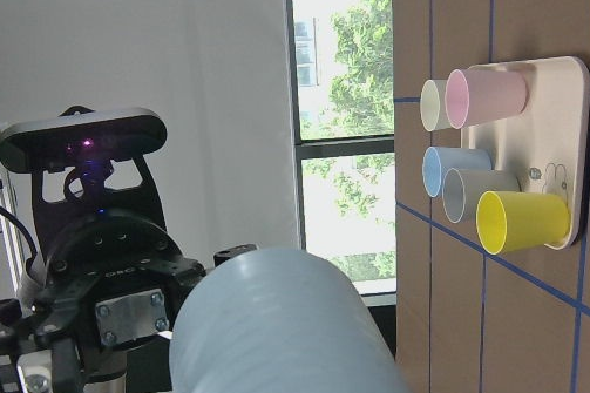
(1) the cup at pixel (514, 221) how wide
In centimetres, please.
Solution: roughly 6.4 centimetres
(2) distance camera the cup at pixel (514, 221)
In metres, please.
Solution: About 0.614 metres.
